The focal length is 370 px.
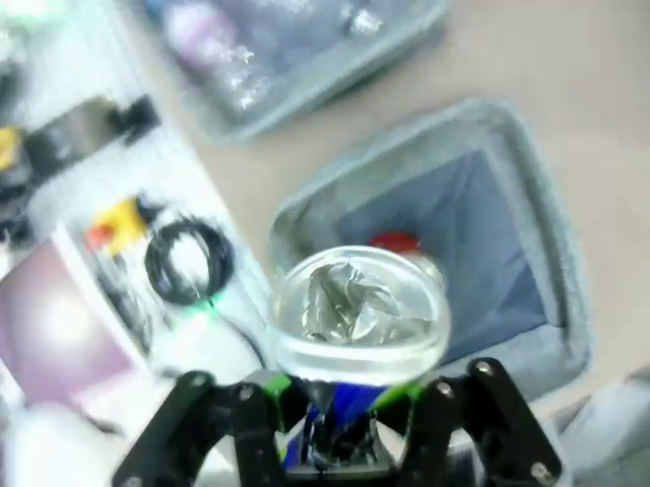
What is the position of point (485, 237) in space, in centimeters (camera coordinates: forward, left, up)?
(33.3, -15.5, 1.3)

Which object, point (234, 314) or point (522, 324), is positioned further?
point (234, 314)

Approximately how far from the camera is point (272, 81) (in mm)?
321

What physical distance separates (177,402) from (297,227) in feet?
0.820

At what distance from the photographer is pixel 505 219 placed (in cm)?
32.2

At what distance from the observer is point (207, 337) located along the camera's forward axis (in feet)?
1.766

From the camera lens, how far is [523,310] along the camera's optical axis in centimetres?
34.6

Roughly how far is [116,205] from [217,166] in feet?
0.832

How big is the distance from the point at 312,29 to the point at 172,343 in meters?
0.510

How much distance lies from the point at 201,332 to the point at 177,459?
0.485 metres

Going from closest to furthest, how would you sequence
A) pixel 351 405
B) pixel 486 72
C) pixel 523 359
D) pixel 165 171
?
pixel 351 405 → pixel 486 72 → pixel 523 359 → pixel 165 171

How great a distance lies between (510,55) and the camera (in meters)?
0.280

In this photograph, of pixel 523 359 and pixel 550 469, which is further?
pixel 523 359

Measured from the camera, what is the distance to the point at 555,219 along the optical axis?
253 mm

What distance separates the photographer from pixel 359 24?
290 mm

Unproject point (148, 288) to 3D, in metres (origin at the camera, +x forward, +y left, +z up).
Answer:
(0.589, 0.307, -0.065)

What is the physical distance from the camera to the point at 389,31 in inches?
10.57
